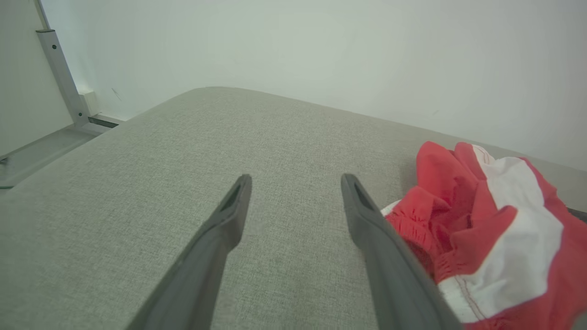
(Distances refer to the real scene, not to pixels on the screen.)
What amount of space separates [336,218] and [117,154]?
10.67 inches

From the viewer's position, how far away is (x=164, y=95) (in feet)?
2.414

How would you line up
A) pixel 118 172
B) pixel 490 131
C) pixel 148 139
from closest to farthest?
1. pixel 118 172
2. pixel 148 139
3. pixel 490 131

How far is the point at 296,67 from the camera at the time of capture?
623 mm

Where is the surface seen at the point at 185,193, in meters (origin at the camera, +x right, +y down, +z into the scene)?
(-0.111, 0.019, 0.226)

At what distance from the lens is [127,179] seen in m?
0.231

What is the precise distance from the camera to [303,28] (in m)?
0.569

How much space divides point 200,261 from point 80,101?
37.69 inches

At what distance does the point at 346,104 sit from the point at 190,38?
496 mm

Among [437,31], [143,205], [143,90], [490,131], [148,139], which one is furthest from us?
[143,90]

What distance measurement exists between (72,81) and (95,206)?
0.747 meters

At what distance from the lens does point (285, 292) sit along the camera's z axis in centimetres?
17.1

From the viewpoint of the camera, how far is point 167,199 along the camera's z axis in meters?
0.218

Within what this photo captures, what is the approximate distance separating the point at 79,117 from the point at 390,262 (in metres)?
1.008

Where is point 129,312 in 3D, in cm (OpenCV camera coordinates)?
(-11.3, 9.5, 14.5)

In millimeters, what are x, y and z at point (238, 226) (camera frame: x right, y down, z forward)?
(-22, 20, 87)

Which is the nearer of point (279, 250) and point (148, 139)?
point (279, 250)

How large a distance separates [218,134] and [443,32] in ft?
1.945

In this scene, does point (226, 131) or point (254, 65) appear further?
point (254, 65)

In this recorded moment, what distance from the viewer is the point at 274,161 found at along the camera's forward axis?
0.280 metres

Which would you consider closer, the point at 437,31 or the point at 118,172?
the point at 118,172

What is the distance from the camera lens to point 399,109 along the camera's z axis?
0.632 m

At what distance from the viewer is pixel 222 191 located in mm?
233
